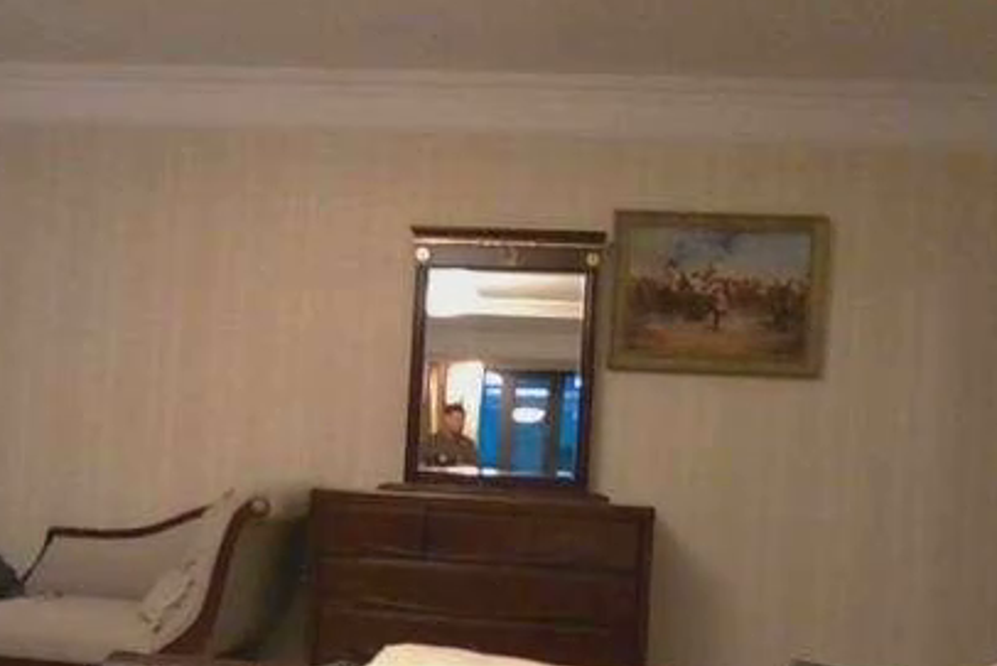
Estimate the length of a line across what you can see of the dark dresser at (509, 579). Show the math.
Actual size: about 109.5 cm
Edges: (313, 573), (650, 584)
Size in the image = sqrt((650 - 313)^2 + (584 - 573)^2) = 337 px
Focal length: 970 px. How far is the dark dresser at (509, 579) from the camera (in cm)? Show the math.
Depth = focal length * actual size / size in the image = 970 * 109.5 / 337 = 315.2 cm
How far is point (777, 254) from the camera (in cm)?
353.9
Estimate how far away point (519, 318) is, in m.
3.572
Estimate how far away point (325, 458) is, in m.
3.638
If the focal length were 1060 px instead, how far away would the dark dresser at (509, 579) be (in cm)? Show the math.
Depth = focal length * actual size / size in the image = 1060 * 109.5 / 337 = 344.4 cm
